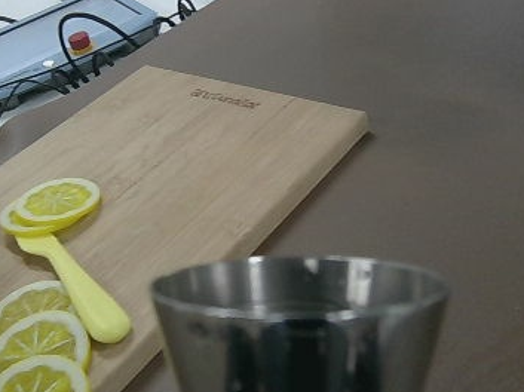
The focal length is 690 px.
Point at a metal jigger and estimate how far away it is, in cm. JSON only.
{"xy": [299, 357], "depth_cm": 9.1}
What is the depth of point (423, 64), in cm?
57.7
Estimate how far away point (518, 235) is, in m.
0.397
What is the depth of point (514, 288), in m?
0.367
